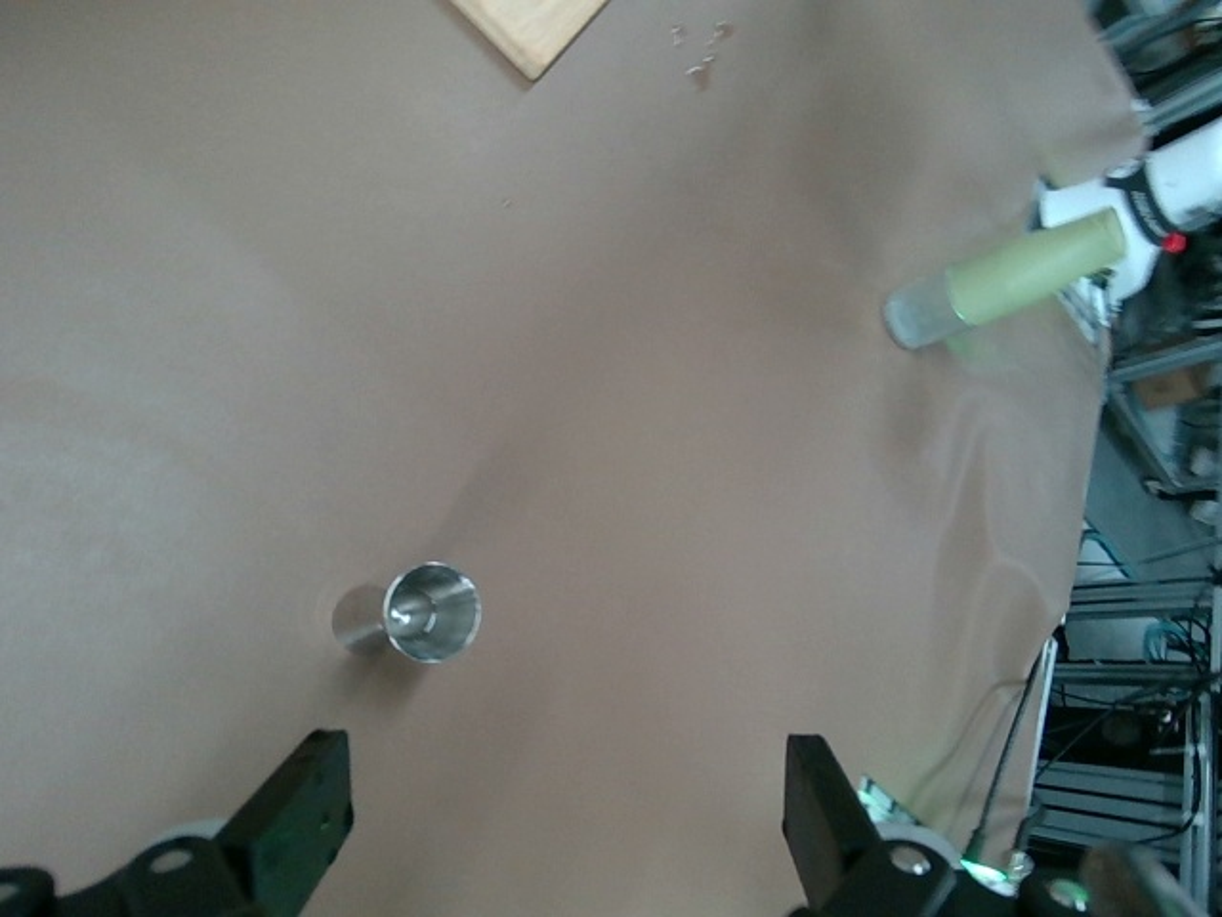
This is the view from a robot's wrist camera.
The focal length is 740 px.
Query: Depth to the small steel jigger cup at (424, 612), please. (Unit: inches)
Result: approx. 14.9 in
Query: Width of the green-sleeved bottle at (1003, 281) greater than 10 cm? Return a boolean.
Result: false
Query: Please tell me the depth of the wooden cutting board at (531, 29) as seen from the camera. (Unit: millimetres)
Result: approx. 595 mm
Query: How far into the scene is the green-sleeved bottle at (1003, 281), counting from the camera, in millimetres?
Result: approx. 731 mm
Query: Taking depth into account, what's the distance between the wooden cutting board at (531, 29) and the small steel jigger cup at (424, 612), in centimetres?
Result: approx. 48.1 cm
